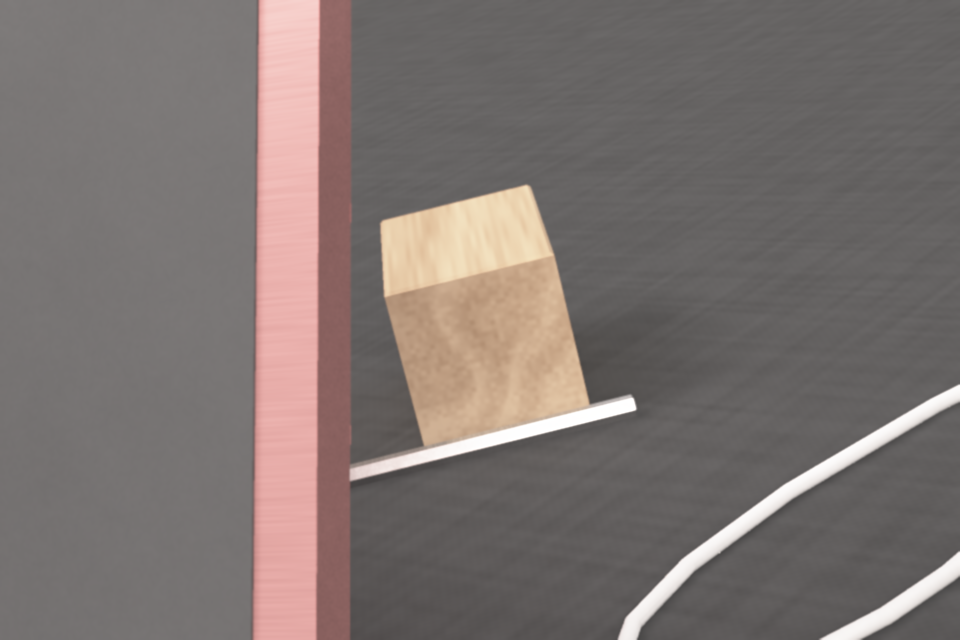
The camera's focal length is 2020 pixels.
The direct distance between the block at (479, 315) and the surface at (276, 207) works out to 20.8 centimeters.
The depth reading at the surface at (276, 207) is 25.5 centimeters.
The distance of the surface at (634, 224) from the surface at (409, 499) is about 18.3 centimeters.
